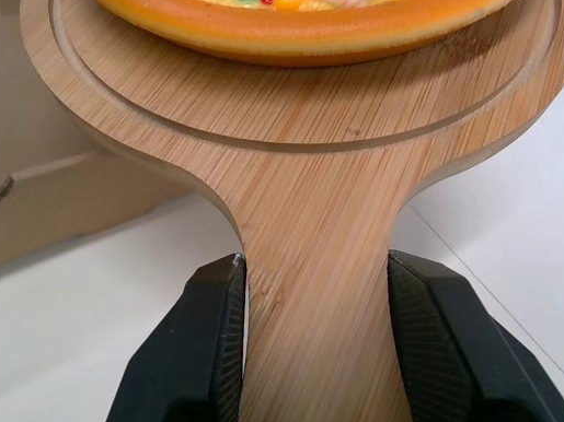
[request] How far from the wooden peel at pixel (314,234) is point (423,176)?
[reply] 31 mm
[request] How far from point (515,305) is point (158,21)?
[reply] 207 mm
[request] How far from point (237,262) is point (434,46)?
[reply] 85 mm
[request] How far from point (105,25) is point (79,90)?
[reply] 26 mm
